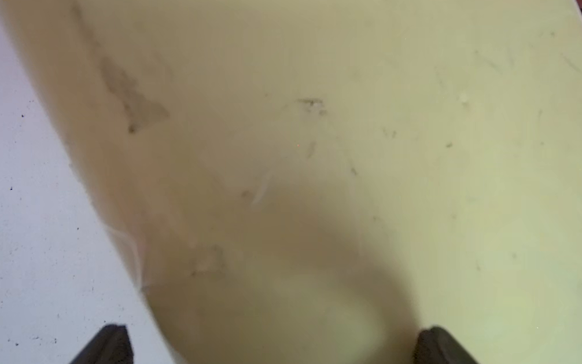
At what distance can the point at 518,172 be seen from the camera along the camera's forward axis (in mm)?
129

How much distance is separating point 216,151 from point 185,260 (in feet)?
0.070

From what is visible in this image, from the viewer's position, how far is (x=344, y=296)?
9.5 cm

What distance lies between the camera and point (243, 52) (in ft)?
0.287

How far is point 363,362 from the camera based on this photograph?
97 millimetres

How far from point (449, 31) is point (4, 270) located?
11.22 inches

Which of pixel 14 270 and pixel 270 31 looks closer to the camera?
pixel 270 31

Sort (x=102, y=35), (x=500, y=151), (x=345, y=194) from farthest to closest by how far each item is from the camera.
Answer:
1. (x=500, y=151)
2. (x=345, y=194)
3. (x=102, y=35)

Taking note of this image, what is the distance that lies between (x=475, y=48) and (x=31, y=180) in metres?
0.274

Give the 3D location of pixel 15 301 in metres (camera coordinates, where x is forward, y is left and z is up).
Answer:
(0.254, 0.176, -0.070)

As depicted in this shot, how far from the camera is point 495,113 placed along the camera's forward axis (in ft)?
0.410

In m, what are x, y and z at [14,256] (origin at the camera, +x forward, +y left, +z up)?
(0.254, 0.179, -0.044)

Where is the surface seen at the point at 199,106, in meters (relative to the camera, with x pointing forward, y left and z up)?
(0.082, 0.020, 0.015)

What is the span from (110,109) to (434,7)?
0.097m

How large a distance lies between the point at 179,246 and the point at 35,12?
0.051m

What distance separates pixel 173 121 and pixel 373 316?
0.209 feet

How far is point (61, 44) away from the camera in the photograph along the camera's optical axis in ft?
0.239

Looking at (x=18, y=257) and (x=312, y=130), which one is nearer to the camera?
(x=312, y=130)

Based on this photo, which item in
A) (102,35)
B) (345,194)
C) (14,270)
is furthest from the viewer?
(14,270)

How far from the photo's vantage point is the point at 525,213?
129 millimetres

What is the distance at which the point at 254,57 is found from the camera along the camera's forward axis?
0.290 feet

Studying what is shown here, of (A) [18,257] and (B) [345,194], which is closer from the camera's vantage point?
(B) [345,194]

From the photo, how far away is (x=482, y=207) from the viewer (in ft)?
0.390
